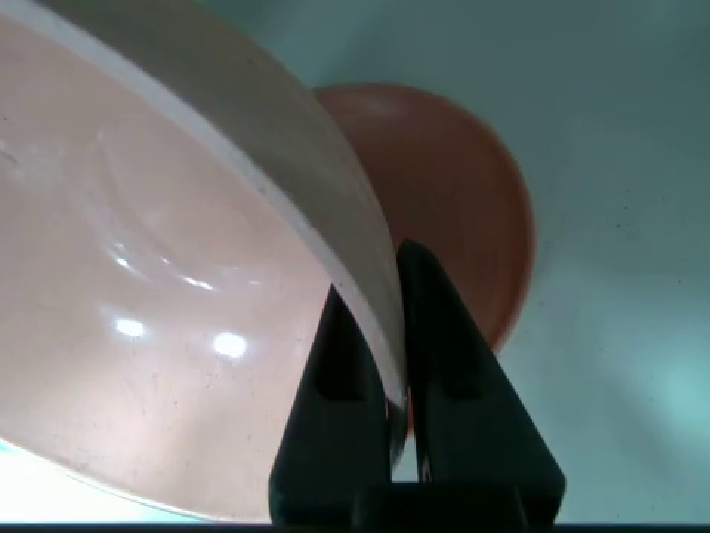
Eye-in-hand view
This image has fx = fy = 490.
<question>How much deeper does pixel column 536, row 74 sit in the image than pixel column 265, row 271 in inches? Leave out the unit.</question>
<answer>1.2</answer>
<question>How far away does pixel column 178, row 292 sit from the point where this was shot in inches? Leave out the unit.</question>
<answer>6.3</answer>
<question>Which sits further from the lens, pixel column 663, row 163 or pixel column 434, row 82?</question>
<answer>pixel column 434, row 82</answer>
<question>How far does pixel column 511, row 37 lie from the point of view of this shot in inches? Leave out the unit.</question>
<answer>7.5</answer>
